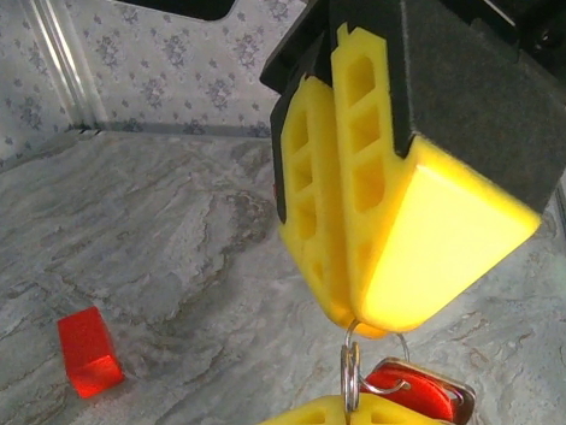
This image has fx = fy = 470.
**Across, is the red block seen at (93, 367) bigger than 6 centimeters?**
No

